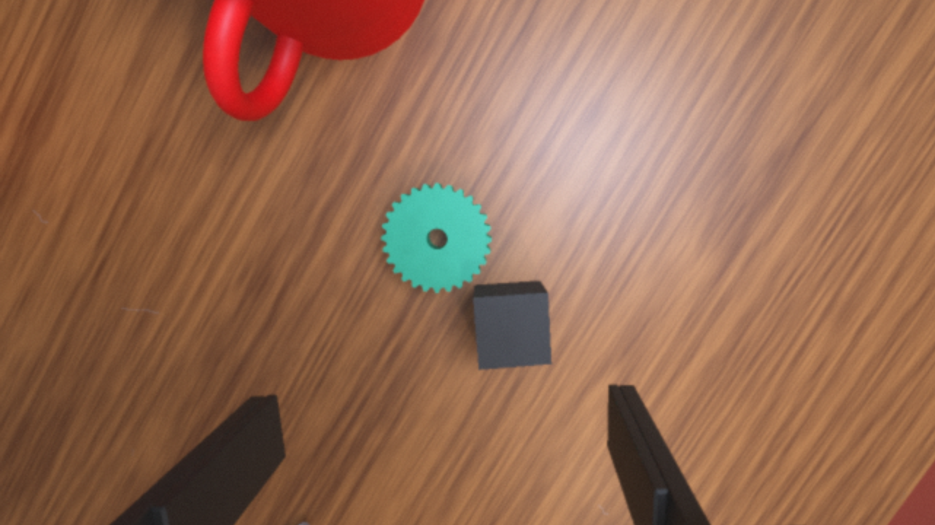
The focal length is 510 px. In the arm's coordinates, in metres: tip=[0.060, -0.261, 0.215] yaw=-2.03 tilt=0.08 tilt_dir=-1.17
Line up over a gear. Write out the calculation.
Gear: pixel (416, 242)
Going straight down, the gripper lands at: (464, 306)
Error right in the picture ≈ -0.020 m
Error up in the picture ≈ 0.033 m
Picture right, in the arm's axes = (cos(yaw), sin(yaw)) = (cos(-2.03), sin(-2.03)) = (-0.443, -0.896)
Picture up, in the arm's axes = (-sin(yaw), cos(yaw)) = (0.896, -0.443)
Move = error right × picture right + error up × picture up = -0.020 × (-0.443, -0.896) + 0.033 × (0.896, -0.443) = (0.038, 0.003) m
Target = tip + move = (0.060, -0.261) + (0.038, 0.003) = (0.098, -0.258) m
Distance to move = √(0.038² + 0.003²) = 0.038 m
Already lined up (within 0.02 m)? 0.038 ≥ 0.02, so no
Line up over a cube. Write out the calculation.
Cube: pixel (512, 324)
Going straight down, the gripper lands at: (464, 306)
Error right in the picture ≈ 0.022 m
Error up in the picture ≈ -0.002 m
Picture right, in the arm's axes = (cos(yaw), sin(yaw)) = (cos(-2.03), sin(-2.03)) = (-0.443, -0.896)
Picture up, in the arm's axes = (-sin(yaw), cos(yaw)) = (0.896, -0.443)
Move = error right × picture right + error up × picture up = 0.022 × (-0.443, -0.896) + (-0.002) × (0.896, -0.443) = (-0.012, -0.019) m
Target = tip + move = (0.060, -0.261) + (-0.012, -0.019) = (0.048, -0.280) m
Distance to move = √((-0.012)² + (-0.019)²) = 0.022 m
Already lined up (within 0.02 m)? 0.022 ≥ 0.02, so no
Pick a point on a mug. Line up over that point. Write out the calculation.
Mug: pixel (302, 5)
Going straight down, the gripper lands at: (464, 306)
Error right in the picture ≈ -0.043 m
Error up in the picture ≈ 0.115 m
Picture right, in the arm's axes = (cos(yaw), sin(yaw)) = (cos(-2.03), sin(-2.03)) = (-0.443, -0.896)
Picture up, in the arm's axes = (-sin(yaw), cos(yaw)) = (0.896, -0.443)
Move = error right × picture right + error up × picture up = -0.043 × (-0.443, -0.896) + 0.115 × (0.896, -0.443) = (0.122, -0.012) m
Target = tip + move = (0.060, -0.261) + (0.122, -0.012) = (0.182, -0.273) m
Distance to move = √(0.122² + (-0.012)²) = 0.123 m
Already lined up (within 0.02 m)? 0.123 ≥ 0.02, so no
